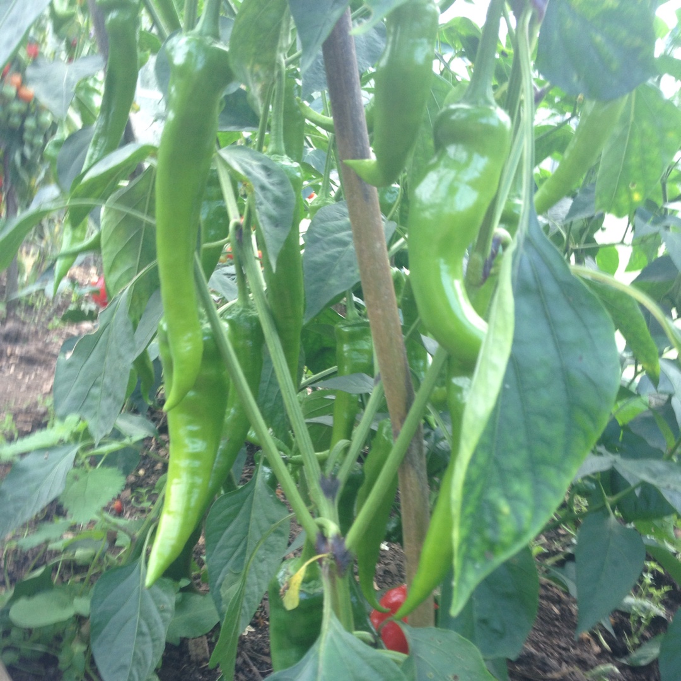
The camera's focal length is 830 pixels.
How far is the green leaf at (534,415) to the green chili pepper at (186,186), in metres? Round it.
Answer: 0.19
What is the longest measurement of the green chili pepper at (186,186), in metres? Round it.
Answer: 0.18
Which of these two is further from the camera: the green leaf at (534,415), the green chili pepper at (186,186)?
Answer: green chili pepper
